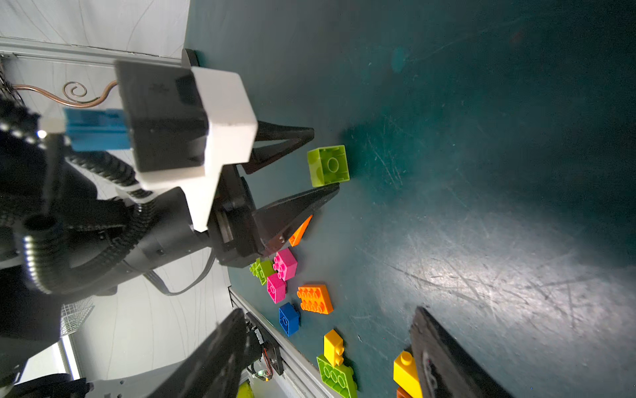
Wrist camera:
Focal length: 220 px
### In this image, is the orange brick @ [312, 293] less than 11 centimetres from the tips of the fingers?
no

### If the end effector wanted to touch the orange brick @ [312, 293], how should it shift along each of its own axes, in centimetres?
1.7 centimetres to the left; 15.3 centimetres down; 14.6 centimetres forward

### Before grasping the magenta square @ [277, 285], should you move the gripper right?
no

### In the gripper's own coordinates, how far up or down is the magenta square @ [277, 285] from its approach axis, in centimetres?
21.0 centimetres down

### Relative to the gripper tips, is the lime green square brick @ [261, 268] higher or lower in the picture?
higher

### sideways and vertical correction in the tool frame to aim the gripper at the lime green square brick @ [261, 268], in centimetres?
11.7 centimetres to the left; 20.9 centimetres down

